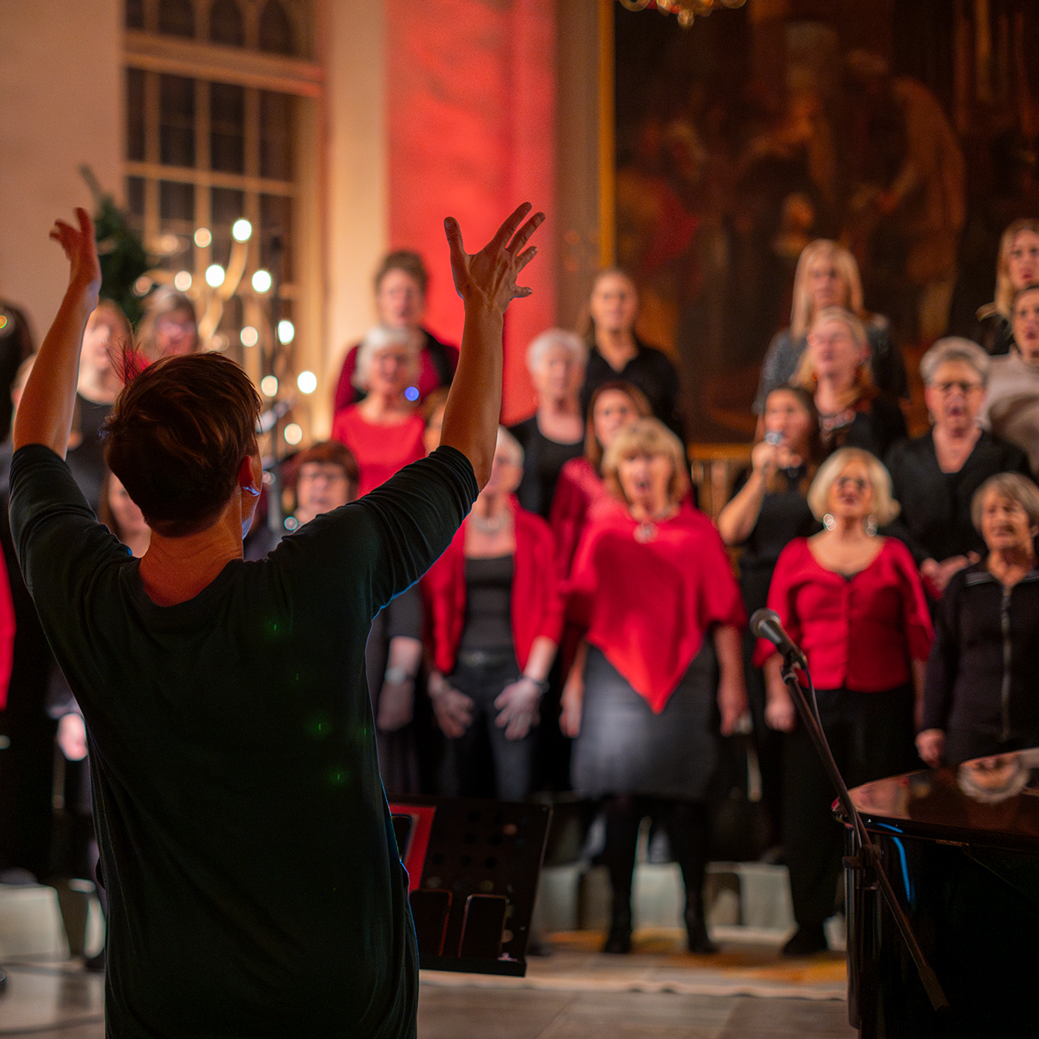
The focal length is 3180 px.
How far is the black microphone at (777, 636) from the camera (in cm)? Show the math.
Edges: (762, 607), (803, 670)
Actual size parallel to the image plane ≈ 13.7 cm
Size in pixels = √((803 − 762)² + (670 − 607)²) = 75 px
Depth = focal length × actual size / size in pixels = 3180 × 13.7 / 75 = 580.9 cm
